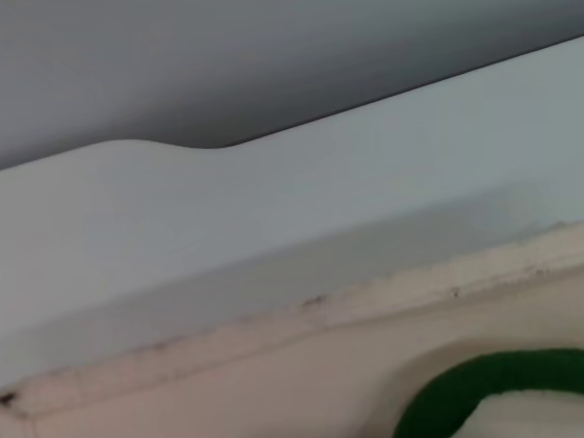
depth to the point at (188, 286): 10.6 in
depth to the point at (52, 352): 9.9 in
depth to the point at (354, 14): 11.8 in
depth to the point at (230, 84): 12.0 in
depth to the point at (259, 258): 10.9 in
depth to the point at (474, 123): 12.5 in
